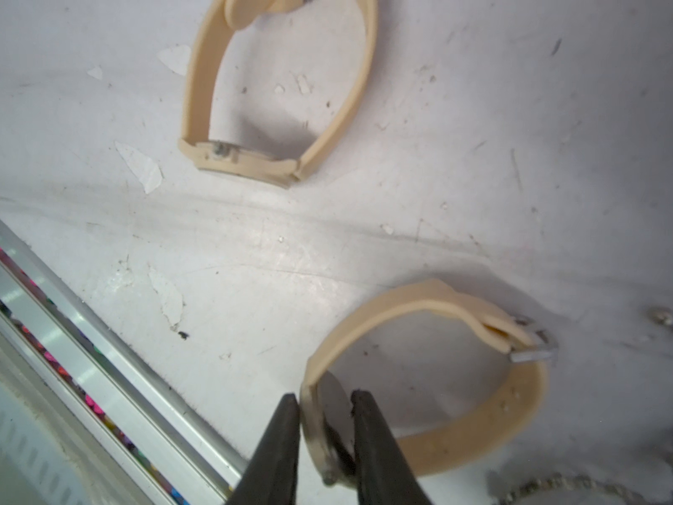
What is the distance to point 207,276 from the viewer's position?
122 mm

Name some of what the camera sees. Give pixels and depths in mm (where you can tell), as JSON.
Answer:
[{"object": "silver bead chain", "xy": [664, 315]}, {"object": "beige rubber-strap watch", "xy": [531, 394], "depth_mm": 86}]

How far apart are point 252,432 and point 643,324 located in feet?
0.478

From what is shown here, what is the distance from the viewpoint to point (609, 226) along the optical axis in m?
0.086

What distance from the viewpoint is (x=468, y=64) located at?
0.088 meters

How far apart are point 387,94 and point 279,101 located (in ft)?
0.128

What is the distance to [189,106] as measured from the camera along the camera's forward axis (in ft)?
0.283

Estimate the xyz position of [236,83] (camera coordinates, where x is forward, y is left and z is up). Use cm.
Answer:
(10.6, 3.9, 6.1)

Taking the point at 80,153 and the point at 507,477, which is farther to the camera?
the point at 80,153

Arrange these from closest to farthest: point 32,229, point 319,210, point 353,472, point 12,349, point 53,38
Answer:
point 353,472 → point 319,210 → point 53,38 → point 32,229 → point 12,349

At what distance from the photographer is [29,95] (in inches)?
5.29

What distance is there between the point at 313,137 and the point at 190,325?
0.314 ft

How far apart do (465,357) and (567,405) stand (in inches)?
1.28

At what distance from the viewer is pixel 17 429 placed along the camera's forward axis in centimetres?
17.6

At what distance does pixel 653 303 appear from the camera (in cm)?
8.6

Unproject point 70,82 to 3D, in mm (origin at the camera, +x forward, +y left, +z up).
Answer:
(127, 126, 75)

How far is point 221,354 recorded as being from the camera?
127mm

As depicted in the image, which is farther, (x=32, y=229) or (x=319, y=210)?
(x=32, y=229)
